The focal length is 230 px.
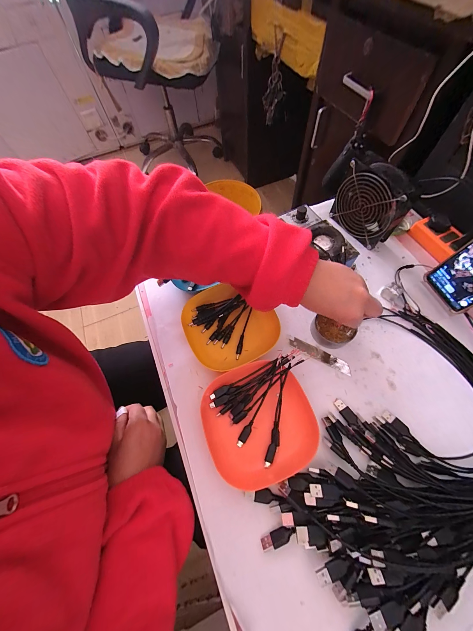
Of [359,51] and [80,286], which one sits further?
[359,51]

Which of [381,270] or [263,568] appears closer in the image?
[263,568]

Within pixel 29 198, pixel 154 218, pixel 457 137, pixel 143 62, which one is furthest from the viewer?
pixel 143 62

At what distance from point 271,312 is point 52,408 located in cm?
29.0

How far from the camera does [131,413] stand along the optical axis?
0.33 metres

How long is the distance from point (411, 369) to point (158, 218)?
0.41 m

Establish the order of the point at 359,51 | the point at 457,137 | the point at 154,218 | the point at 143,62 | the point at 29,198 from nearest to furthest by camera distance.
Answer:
the point at 29,198 < the point at 154,218 < the point at 457,137 < the point at 359,51 < the point at 143,62

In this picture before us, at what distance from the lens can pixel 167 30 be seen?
1.04 m

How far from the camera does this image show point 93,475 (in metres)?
0.22

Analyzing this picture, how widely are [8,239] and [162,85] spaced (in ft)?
3.92

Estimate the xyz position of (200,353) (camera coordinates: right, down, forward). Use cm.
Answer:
(-5.7, 6.0, 36.5)

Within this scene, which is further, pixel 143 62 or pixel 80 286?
pixel 143 62

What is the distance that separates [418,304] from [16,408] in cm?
52.8

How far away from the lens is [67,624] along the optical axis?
17.2 cm

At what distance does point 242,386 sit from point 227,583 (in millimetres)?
206

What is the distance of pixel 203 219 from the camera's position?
0.809ft

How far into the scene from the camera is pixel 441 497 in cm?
25.6

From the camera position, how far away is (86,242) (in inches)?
8.29

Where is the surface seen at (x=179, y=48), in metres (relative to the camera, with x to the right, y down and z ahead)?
(-0.247, -1.156, 0.994)

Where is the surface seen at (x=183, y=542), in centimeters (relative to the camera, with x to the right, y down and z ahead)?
(-6.3, 26.7, 27.1)

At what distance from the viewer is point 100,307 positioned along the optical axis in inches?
38.05

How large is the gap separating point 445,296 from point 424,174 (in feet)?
0.81

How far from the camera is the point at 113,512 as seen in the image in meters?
0.24
